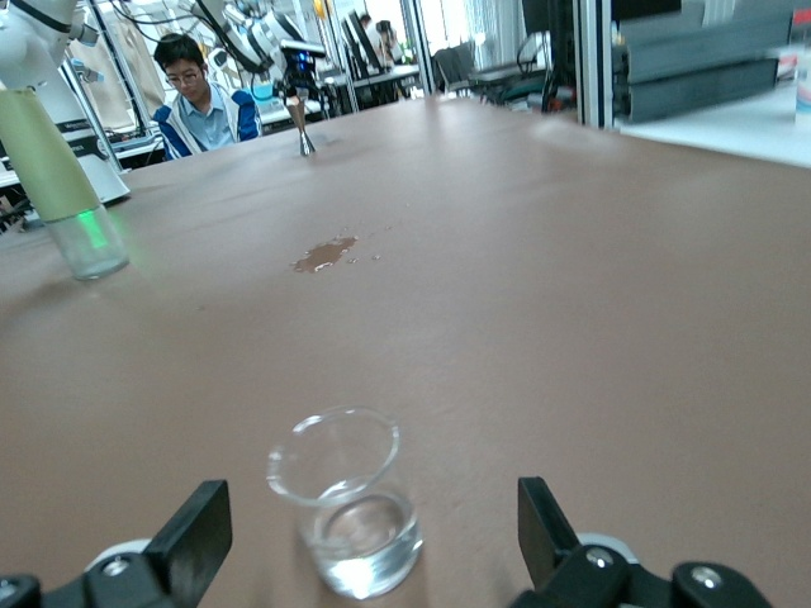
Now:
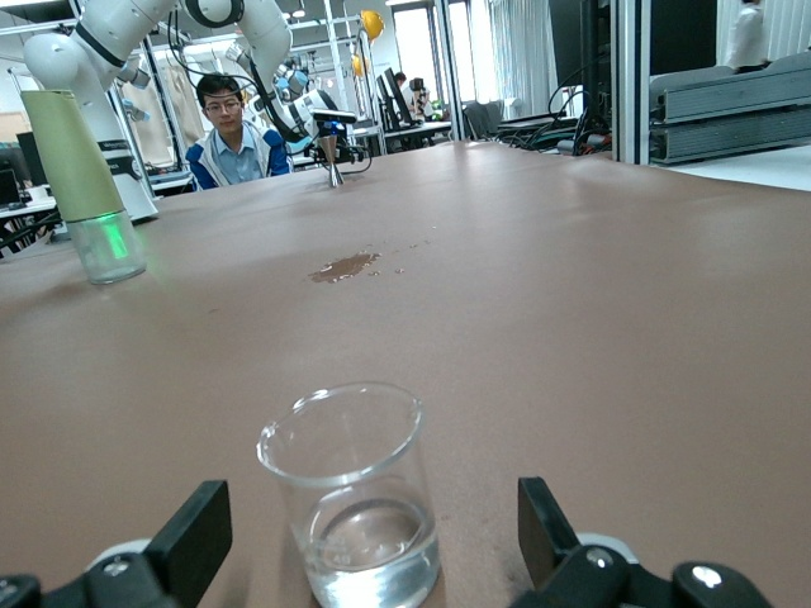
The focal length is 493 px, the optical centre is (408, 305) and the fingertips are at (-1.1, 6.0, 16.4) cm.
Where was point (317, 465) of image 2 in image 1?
[314, 478]
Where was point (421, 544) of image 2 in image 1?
[406, 527]
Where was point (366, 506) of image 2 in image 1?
[360, 502]
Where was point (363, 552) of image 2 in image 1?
[359, 540]
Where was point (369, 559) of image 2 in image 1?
[365, 546]
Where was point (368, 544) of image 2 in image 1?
[363, 532]
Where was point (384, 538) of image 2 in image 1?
[376, 526]
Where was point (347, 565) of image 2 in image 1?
[348, 554]
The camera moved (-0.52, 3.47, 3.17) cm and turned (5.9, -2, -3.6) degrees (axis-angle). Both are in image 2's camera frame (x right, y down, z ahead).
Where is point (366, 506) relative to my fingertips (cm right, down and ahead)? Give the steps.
Match in image 1: (360, 502)
Lens distortion: small
Without the rotation = (360, 502) rotated by (-5.9, 2, 3.6) degrees = (361, 560)
Parallax in y = 560 - 506 = 54 px
Pixels from centre = 560 - 305 = 255 px
Depth = (focal length * move down - pixels from centre * move ahead) / parallax = (493 * 3.47 - 255 * 3.17) / 54 = (1710.71 - 808.35) / 54 = 902.36 / 54 = 16.7 cm
Right of the camera = (x - centre x) * depth / focal length = (366 - 408) * 16.7 / 493 = -1.4 cm
Down from the camera = (y - centre y) * depth / focal length = (506 - 305) * 16.7 / 493 = 6.8 cm
From the fingertips = (right, down, depth) - fingertips = (-1.4, 6.8, 16.7) - (-1.1, 6.0, 16.4) = (-0.3, 0.8, 0.3) cm
Is that point where the fingertips would close? yes
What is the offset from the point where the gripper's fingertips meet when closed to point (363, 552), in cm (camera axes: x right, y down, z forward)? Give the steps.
Match in image 1: (359, 540)
Lens distortion: small
Without the rotation = (359, 540) rotated by (-5.9, 2, 3.6) degrees = (357, 601)
Parallax in y = 601 - 552 = 49 px
Pixels from centre = 601 - 305 = 296 px
Depth = (focal length * move down - pixels from centre * move ahead) / parallax = (493 * 3.47 - 296 * 3.17) / 49 = (1710.71 - 938.32) / 49 = 772.39 / 49 = 15.8 cm
Right of the camera = (x - centre x) * depth / focal length = (363 - 408) * 15.8 / 493 = -1.4 cm
Down from the camera = (y - centre y) * depth / focal length = (552 - 305) * 15.8 / 493 = 7.9 cm
From the fingertips = (right, down, depth) - fingertips = (-1.4, 7.9, 15.8) - (-1.1, 6.0, 16.4) = (-0.3, 1.9, -0.6) cm
Is that point where the fingertips would close? no
